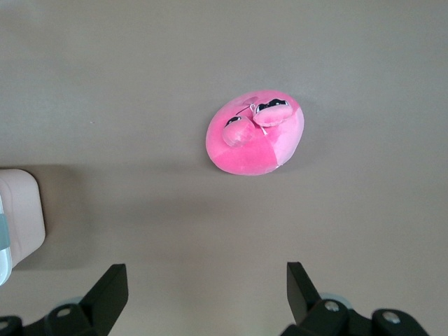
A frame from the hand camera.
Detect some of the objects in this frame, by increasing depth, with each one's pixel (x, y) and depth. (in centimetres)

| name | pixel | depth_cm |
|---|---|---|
| pink plush toy | [256, 132] | 42.4 |
| white plastic container | [22, 223] | 54.5 |

